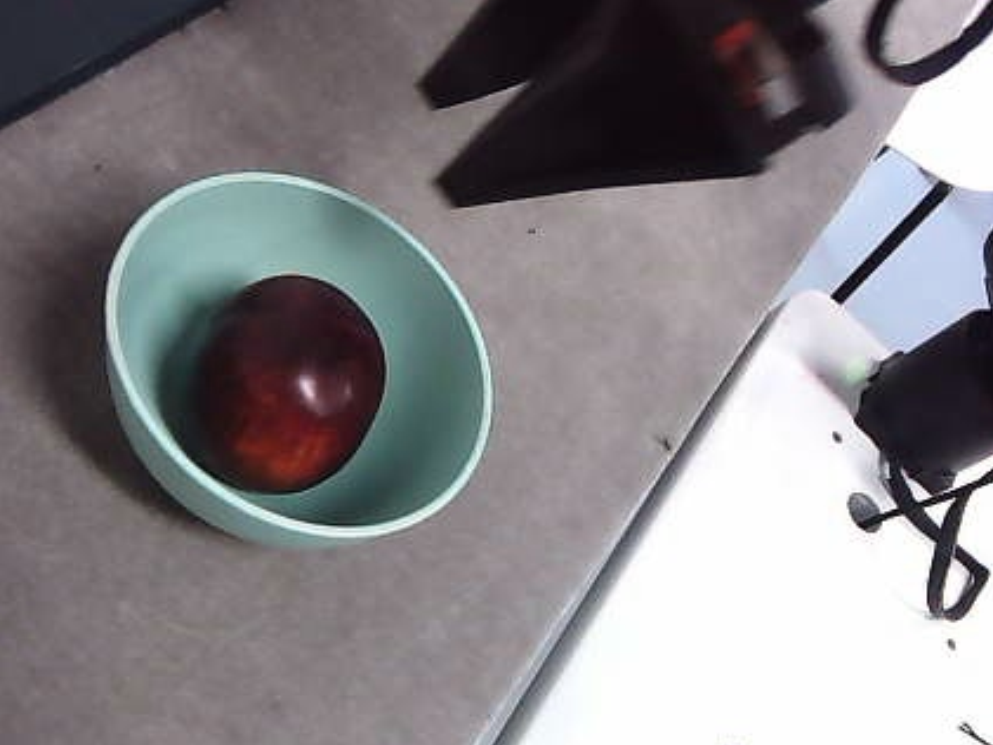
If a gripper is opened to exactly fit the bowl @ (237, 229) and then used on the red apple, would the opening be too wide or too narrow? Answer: too wide
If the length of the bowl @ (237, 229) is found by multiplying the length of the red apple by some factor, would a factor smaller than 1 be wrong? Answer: yes
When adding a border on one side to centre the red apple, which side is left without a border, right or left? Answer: right
